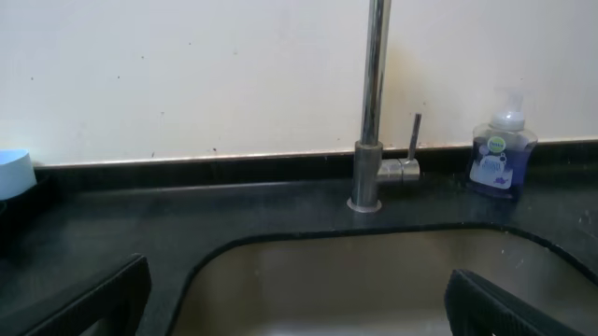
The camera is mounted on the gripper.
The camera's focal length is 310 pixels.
<question>If I exchange the positions of the faucet at (374, 103) and the soap bottle at (503, 154), which way does the soap bottle at (503, 154) travel in this photo, right or left?</question>
<answer>left</answer>
<question>Is it wrong to say the soap bottle at (503, 154) isn't to the right of the faucet at (374, 103)?</question>
<answer>yes</answer>
